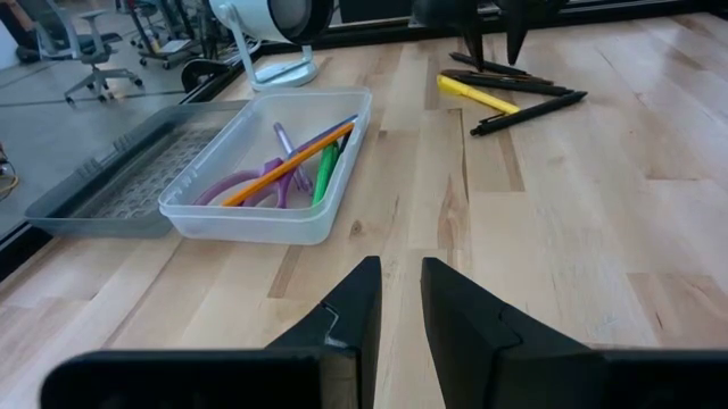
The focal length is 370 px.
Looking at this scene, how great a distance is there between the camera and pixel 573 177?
0.291 meters

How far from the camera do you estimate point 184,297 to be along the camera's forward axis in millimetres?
252

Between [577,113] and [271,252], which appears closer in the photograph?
[271,252]

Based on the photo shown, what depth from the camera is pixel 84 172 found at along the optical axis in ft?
1.177

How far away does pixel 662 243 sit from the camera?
230 millimetres

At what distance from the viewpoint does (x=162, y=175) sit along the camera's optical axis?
1.236 ft

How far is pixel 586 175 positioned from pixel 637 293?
11.5 cm

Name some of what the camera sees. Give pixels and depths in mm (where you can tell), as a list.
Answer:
- orange stick (286, 165): 313 mm
- green pen (327, 170)

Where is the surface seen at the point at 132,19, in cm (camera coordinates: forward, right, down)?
(354.6, -228.1, -182.9)

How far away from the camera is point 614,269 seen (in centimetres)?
22.1

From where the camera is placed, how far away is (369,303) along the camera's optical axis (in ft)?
0.245

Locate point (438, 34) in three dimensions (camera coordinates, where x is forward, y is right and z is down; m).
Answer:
(0.607, 0.118, -0.287)

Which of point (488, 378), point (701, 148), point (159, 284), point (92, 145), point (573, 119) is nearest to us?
point (488, 378)

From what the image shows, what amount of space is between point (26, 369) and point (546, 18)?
0.713 m

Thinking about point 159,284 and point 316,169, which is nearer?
point 159,284

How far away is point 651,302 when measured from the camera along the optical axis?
0.660ft

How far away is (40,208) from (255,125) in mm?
204

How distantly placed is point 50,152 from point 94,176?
278.7 centimetres
